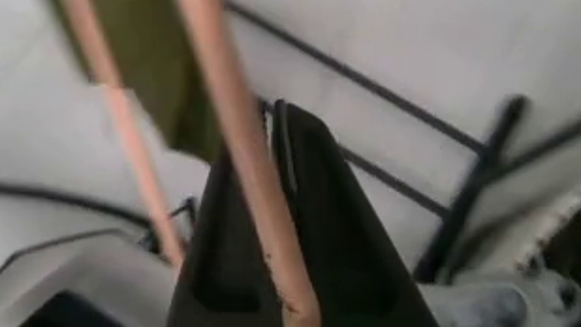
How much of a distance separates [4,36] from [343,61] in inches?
27.29

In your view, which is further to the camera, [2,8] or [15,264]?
[2,8]

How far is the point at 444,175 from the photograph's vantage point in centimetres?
117.3

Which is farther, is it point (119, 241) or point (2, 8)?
point (2, 8)

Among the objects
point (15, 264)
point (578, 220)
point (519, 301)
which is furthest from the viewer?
point (578, 220)

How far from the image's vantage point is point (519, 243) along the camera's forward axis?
28.15 inches

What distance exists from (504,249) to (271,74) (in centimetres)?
59.2

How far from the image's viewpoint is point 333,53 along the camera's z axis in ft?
4.004

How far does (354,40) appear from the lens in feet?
4.039

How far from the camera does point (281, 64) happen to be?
120.6 cm

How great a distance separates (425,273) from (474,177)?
19.9 cm

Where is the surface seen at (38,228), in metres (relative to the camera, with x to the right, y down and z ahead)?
(-0.471, 0.122, 1.089)

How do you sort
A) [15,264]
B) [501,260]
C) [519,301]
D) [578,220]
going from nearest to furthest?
[519,301]
[501,260]
[15,264]
[578,220]

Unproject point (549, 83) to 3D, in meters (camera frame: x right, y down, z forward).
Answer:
(0.502, -0.158, 1.239)

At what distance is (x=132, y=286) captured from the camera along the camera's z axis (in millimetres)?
869

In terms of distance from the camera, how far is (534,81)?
48.75 inches

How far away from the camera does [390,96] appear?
3.950 feet

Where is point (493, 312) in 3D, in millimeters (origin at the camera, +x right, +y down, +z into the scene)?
(197, 147, 627)

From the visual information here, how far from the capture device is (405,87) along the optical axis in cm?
121.4

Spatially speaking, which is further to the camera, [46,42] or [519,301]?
[46,42]

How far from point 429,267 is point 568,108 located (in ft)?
1.397

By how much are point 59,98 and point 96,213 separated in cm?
24.7

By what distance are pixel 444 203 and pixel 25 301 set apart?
74.4 centimetres
